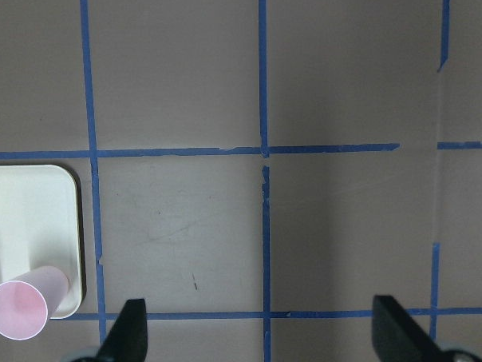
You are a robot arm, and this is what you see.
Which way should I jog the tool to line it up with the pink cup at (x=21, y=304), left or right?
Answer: left
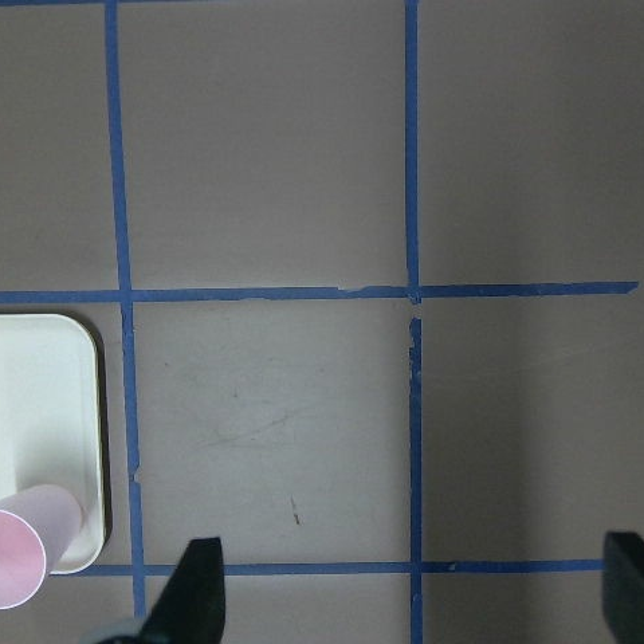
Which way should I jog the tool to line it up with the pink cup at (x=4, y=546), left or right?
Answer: left
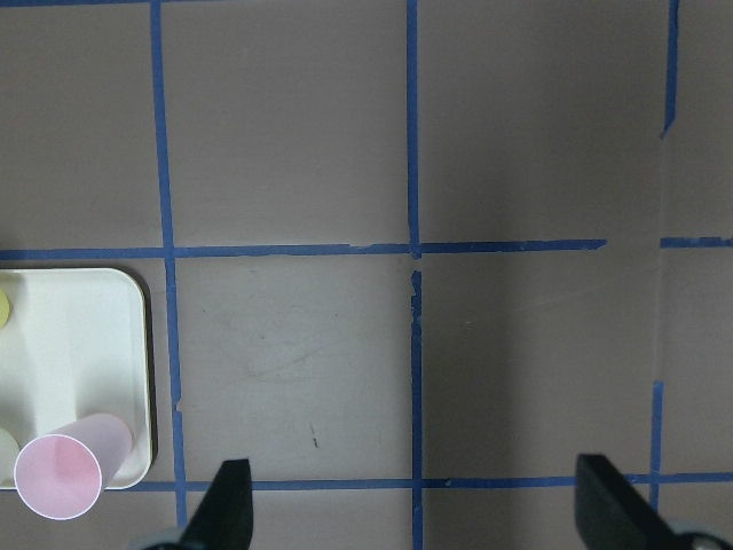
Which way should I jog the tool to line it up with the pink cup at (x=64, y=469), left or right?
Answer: left
